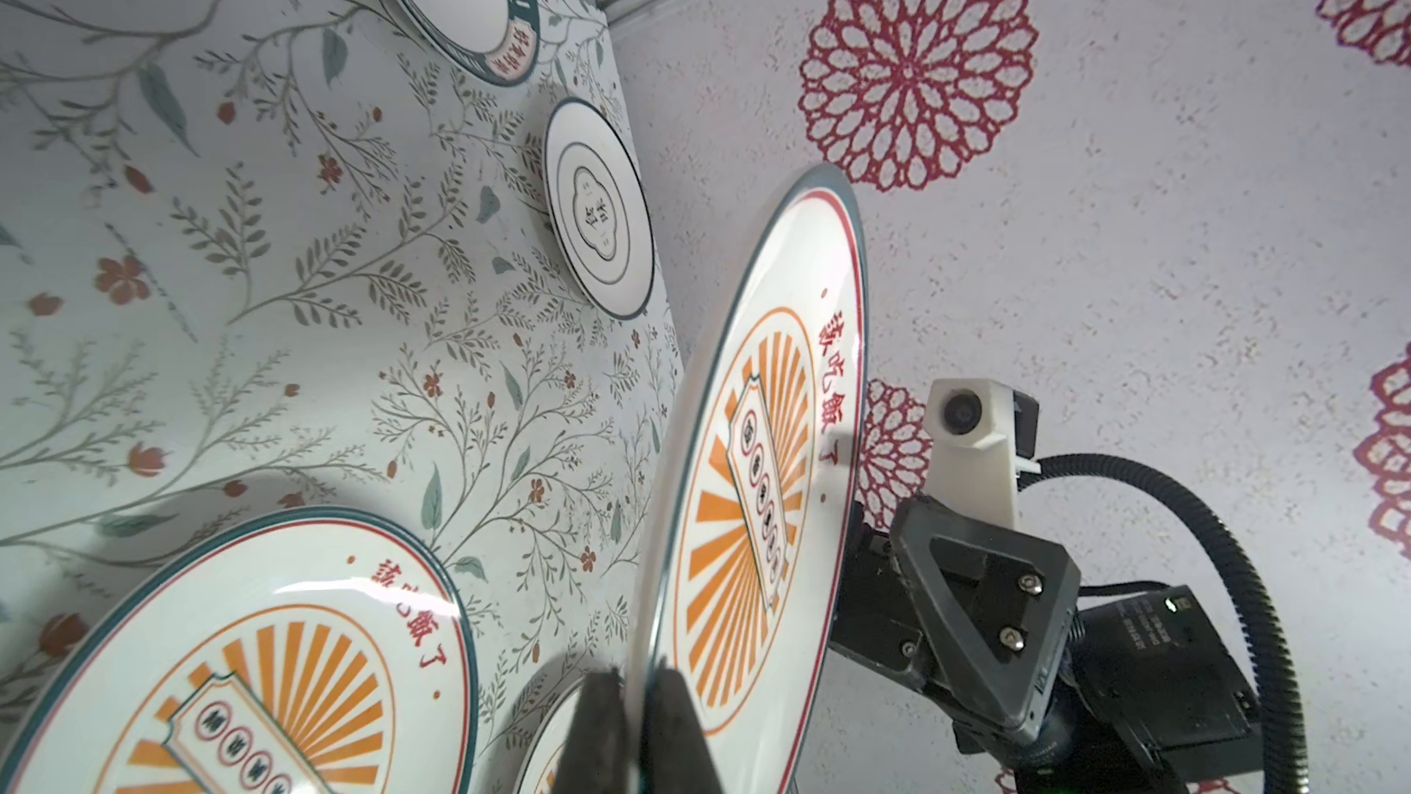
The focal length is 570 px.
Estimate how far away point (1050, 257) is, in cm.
55.5
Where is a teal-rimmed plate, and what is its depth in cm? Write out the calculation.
Pixel: (243, 744)
Endpoints: (40, 700), (474, 700)
Size in the image = 474 − 40 = 434 px
Actual size ≈ 17.0 cm
Depth = focal length × actual size ÷ size in the image = 570 × 17.0 ÷ 434 = 22.3 cm
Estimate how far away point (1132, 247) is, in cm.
52.8
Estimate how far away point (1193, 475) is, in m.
0.54
